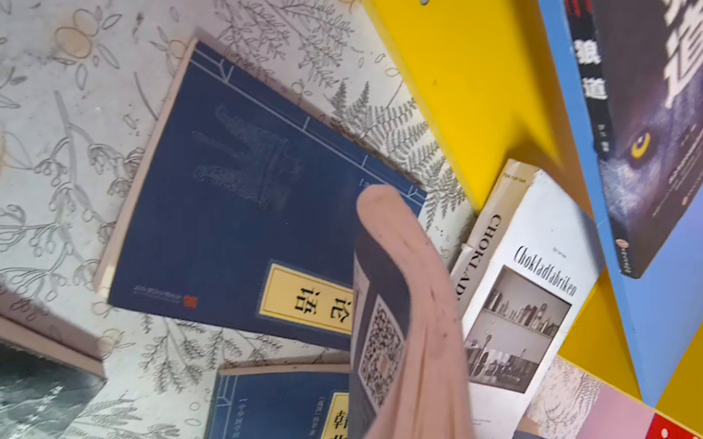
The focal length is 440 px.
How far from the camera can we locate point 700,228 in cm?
34.8

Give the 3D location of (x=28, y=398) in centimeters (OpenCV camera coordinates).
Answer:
(-15.2, 8.2, 23.0)

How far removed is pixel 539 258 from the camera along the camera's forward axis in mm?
387

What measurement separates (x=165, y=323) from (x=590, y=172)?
265mm

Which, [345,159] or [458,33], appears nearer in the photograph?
[345,159]

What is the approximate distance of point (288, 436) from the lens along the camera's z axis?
0.329m

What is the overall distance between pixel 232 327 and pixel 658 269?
32.4cm

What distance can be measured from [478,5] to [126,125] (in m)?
0.244

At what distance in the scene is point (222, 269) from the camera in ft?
0.870

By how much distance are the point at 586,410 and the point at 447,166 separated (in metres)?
0.605

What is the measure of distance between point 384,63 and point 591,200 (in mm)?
164

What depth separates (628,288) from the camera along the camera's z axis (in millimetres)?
299

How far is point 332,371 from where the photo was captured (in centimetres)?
33.5

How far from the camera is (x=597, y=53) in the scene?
7.07 inches

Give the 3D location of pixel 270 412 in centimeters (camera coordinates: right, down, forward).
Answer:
(-5.7, 13.2, 31.7)

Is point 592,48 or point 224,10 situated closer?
point 592,48

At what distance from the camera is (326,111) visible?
0.300m

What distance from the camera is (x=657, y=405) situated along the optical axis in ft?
1.452

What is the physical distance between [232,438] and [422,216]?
0.211m

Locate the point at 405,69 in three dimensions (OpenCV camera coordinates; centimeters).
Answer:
(3.9, -9.6, 31.2)

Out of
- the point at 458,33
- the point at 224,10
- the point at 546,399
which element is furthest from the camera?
the point at 546,399

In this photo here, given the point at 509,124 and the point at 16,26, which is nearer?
the point at 16,26

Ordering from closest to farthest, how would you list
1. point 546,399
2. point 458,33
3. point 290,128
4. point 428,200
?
point 290,128 < point 458,33 < point 428,200 < point 546,399
